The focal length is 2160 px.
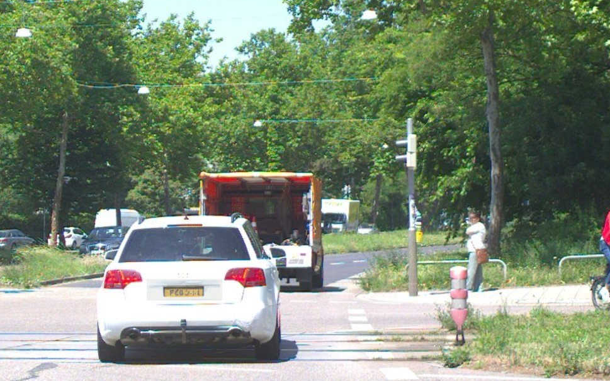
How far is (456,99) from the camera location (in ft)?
198

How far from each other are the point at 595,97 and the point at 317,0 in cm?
982

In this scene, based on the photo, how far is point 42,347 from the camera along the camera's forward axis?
23.6 meters

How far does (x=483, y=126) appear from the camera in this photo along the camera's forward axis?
61358mm

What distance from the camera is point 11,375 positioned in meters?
19.1

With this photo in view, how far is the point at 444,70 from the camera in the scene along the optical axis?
6047cm

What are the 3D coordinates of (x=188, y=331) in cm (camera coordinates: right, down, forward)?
(-106, 127, 1951)

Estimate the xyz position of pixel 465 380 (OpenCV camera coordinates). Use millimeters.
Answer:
(1322, 1552, 17821)

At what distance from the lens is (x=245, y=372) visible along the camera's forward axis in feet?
62.4

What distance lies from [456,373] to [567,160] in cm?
3883

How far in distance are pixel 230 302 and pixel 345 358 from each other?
88.3 inches

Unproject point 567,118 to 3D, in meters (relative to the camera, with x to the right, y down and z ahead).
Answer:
(6.93, -1.90, 57.42)

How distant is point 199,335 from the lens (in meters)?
19.5

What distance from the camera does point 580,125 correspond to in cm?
5786

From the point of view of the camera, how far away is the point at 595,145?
57.3m
